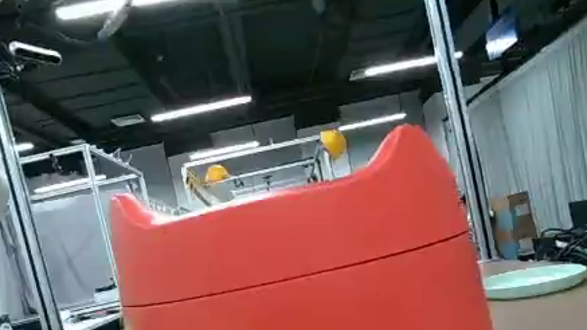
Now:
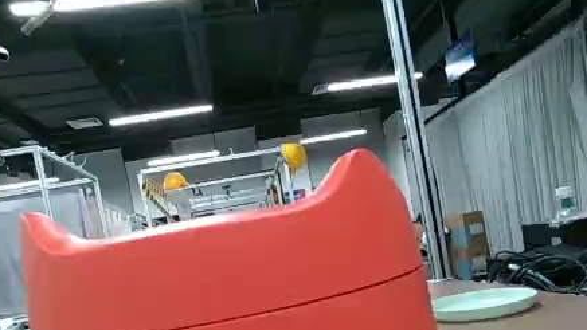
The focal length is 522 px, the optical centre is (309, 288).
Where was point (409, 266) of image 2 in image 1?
[456, 229]
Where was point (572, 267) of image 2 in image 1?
out of view
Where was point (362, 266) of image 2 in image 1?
[411, 229]
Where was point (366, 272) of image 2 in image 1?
[415, 235]
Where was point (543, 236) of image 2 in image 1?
out of view
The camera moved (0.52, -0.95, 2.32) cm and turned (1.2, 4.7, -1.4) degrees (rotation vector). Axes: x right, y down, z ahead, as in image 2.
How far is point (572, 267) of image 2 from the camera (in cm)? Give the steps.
Match in image 1: out of view, so can't triangulate
Estimated depth ≈ 96.8 cm
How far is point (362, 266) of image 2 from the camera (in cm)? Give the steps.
Match in image 1: (411, 229)
Lens distortion: small
Corrected for the turn = (411, 229) rotated by (-1.2, -4.7, 1.4) degrees = (368, 243)
Disparity in y = 243 − 266 = -23 px
Pixels from centre = 243 − 288 = -45 px
Depth = (focal length × move down − pixels from centre × move ahead) / disparity = (522 × (-0.95) − (-45) × 2.32) / (-23) = (-495.9 − (-104.4)) / (-23) = -391.5 / (-23) = 17.0 cm
